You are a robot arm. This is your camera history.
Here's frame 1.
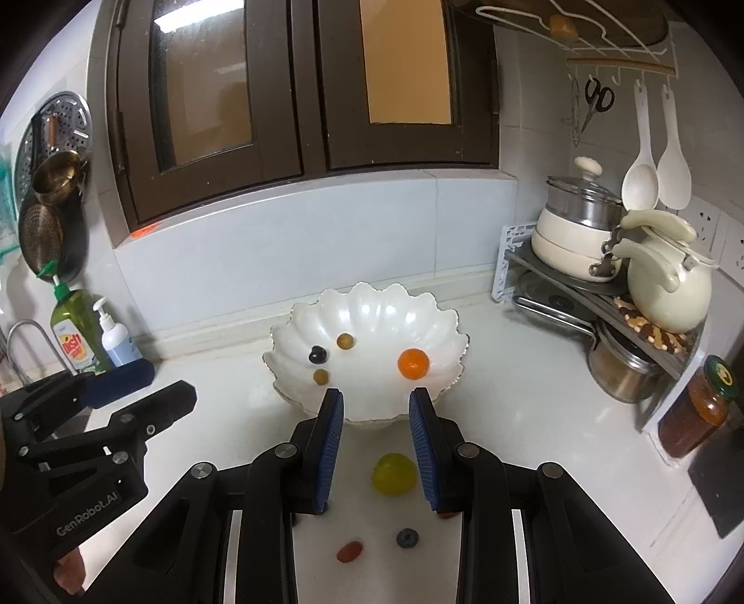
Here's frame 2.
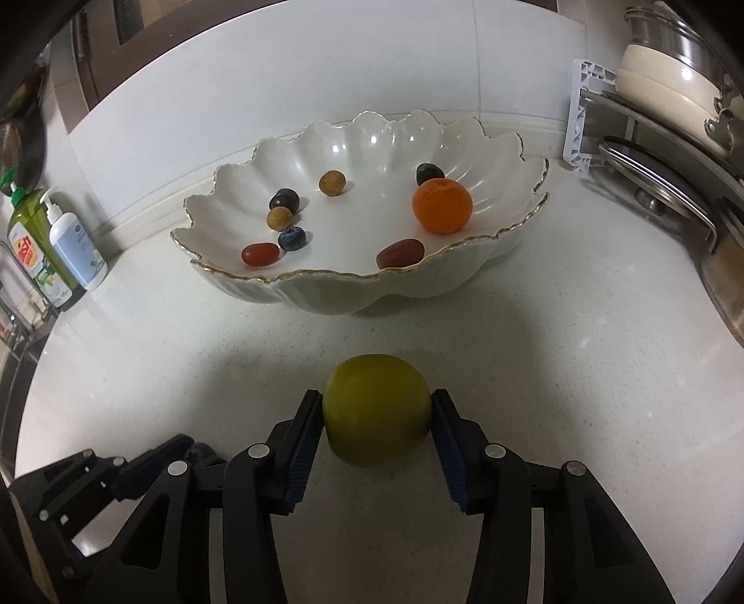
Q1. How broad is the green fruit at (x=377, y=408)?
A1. Just about 4.1 cm.

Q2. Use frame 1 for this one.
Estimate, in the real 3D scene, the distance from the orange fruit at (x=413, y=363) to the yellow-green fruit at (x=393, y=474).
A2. Close to 16.8 cm.

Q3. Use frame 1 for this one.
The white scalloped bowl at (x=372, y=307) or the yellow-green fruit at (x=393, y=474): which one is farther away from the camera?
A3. The white scalloped bowl is the farther one.

